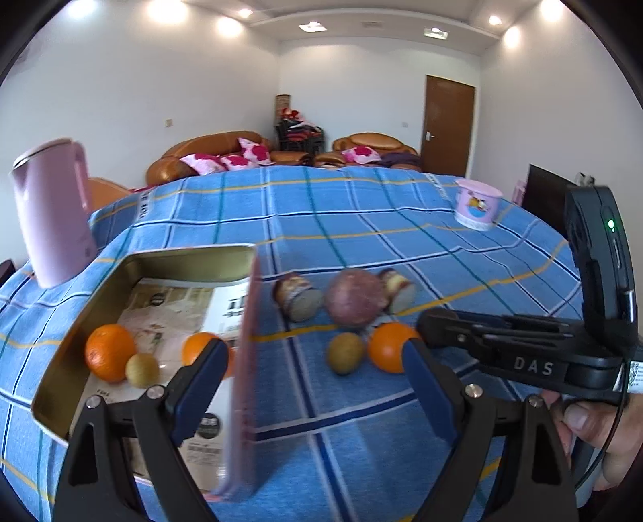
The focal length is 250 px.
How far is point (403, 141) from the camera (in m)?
3.517
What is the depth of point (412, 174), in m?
0.487
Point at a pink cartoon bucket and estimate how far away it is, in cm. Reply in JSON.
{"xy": [476, 200], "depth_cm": 37.2}
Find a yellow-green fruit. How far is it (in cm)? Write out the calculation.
Pixel: (347, 348)
Endpoints: (330, 367), (360, 338)
Size in pixels = sqrt((360 - 330)**2 + (367 - 338)**2) = 42 px
Actual size ~ 2.8 cm
Distance from the camera = focal length * actual size / size in pixels = 250 * 2.8 / 42 = 16.7 cm
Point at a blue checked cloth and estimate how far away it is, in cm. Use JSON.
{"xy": [351, 448], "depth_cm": 11.5}
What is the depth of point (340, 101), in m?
3.439
